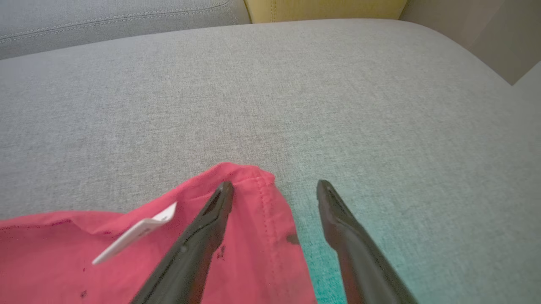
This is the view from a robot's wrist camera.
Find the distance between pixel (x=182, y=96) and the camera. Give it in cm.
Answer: 20.1 cm
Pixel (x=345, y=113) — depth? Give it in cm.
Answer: 18.7 cm
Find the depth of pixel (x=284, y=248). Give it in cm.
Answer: 10.4 cm
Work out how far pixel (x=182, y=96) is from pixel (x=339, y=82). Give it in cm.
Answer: 15.6 cm
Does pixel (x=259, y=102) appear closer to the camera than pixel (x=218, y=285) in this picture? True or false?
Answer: False
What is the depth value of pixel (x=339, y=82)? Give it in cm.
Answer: 21.2 cm
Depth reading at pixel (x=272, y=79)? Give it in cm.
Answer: 21.6 cm
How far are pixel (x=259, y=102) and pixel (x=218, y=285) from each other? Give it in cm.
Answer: 14.6 cm
